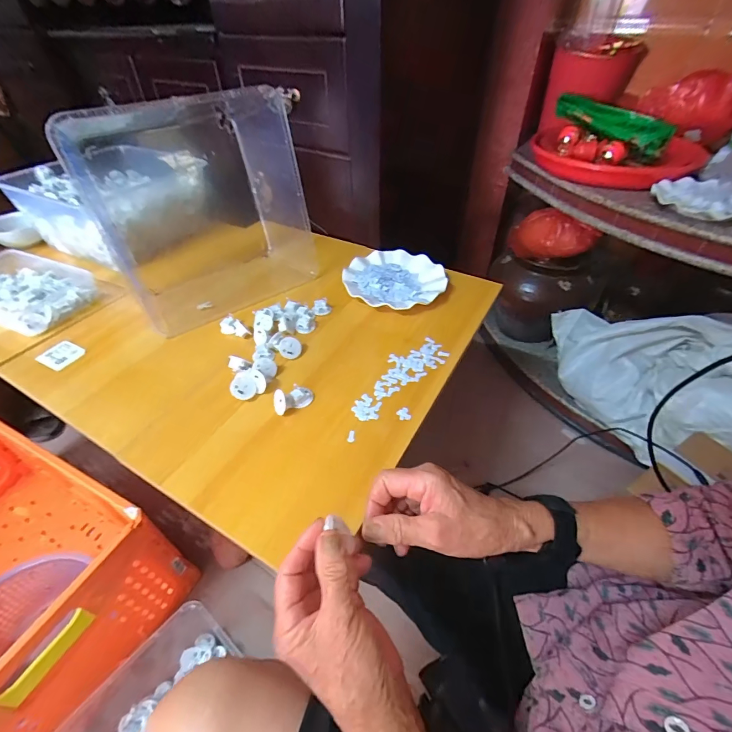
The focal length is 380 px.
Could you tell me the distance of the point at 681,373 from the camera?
89.4 centimetres

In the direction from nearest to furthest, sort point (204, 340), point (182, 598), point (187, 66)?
1. point (204, 340)
2. point (182, 598)
3. point (187, 66)

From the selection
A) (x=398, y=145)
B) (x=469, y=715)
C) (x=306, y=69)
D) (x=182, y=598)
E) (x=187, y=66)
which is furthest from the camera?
(x=398, y=145)

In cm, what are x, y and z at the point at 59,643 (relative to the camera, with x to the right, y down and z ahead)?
(-43.9, 39.8, 54.6)

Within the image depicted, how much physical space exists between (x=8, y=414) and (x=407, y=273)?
0.935 m

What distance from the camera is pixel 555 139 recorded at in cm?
91.4

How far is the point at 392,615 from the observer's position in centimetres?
52.7

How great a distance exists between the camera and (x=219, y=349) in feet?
1.970

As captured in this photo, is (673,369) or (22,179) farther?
(673,369)

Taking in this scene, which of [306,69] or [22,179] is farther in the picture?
[22,179]

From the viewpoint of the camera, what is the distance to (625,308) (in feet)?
3.991

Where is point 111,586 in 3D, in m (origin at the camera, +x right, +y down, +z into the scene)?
(-0.406, 0.351, 0.607)

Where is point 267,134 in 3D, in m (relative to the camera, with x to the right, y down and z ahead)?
(-0.206, -0.486, 0.799)

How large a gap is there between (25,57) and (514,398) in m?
1.767

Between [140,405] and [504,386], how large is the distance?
104.4 centimetres

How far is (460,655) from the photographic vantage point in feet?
1.503

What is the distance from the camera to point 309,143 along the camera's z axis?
0.778 m

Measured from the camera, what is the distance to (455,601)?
49.2 cm

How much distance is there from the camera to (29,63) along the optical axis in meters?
1.105

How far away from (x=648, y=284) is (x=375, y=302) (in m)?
0.957

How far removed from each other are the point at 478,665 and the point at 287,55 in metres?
0.971

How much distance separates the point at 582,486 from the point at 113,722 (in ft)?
3.451

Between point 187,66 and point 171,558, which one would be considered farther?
point 187,66
